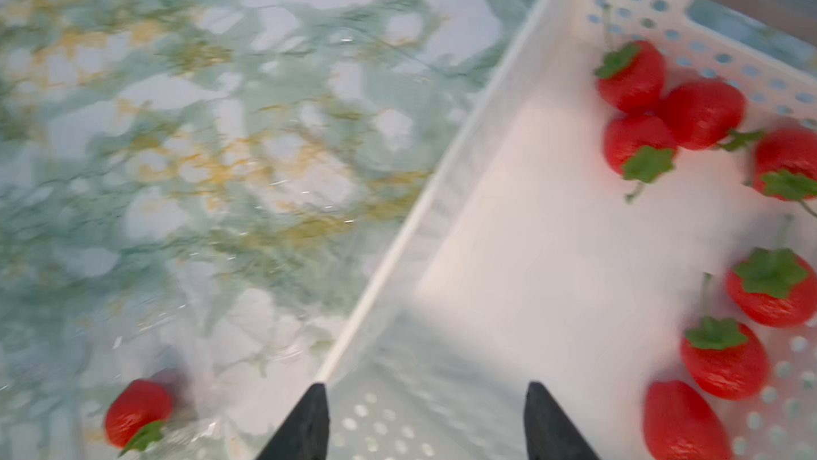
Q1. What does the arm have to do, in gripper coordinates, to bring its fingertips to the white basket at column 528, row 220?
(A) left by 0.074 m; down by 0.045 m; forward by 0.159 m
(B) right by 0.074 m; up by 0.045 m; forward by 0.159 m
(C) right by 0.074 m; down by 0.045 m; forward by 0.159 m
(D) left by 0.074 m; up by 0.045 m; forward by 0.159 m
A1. (C) right by 0.074 m; down by 0.045 m; forward by 0.159 m

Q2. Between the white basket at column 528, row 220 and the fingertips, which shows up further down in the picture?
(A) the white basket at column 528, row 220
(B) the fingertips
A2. (B) the fingertips

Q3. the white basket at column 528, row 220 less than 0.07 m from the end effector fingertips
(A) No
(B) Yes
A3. (A) No

